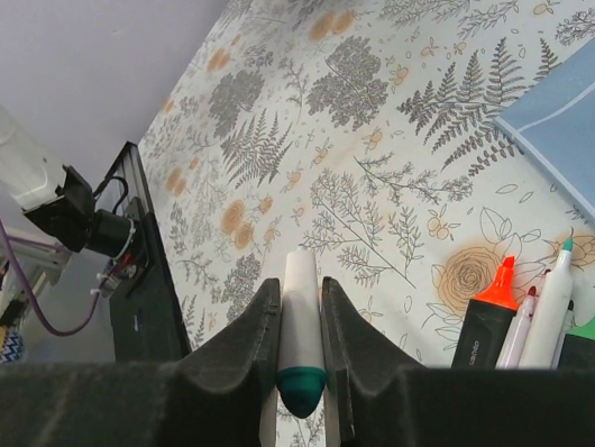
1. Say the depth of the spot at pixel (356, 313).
The range from the camera to the spot at pixel (356, 313) is 10.8 cm.
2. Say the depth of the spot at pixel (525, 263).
The range from the camera to the spot at pixel (525, 263) is 23.0 cm.
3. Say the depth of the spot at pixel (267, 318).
The range from the camera to the spot at pixel (267, 318) is 10.5 cm.
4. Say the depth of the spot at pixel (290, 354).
The range from the camera to the spot at pixel (290, 354) is 10.8 cm.
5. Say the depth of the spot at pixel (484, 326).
The range from the camera to the spot at pixel (484, 326) is 21.7 cm.
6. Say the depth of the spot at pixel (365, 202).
The range from the camera to the spot at pixel (365, 202) is 33.8 cm.
